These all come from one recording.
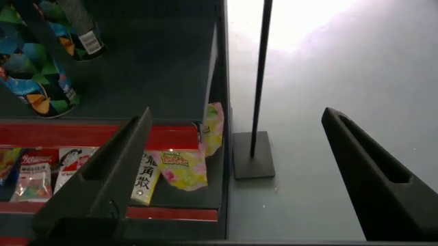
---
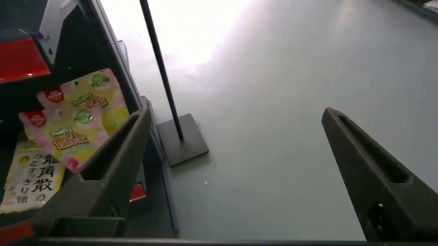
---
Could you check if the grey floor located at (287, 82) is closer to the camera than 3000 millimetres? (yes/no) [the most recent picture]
Yes
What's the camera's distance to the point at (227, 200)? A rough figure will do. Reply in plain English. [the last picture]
Roughly 1096 millimetres.
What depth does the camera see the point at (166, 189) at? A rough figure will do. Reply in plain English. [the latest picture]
1001 millimetres from the camera.
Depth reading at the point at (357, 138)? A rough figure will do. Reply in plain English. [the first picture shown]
Approximately 102 millimetres.
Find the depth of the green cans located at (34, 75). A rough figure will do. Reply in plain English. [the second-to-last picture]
Close to 280 millimetres.
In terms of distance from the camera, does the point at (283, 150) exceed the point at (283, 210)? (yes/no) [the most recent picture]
Yes
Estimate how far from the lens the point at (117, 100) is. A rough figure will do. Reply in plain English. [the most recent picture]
The depth is 605 millimetres.
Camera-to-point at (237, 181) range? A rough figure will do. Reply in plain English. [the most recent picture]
1157 millimetres, roughly.
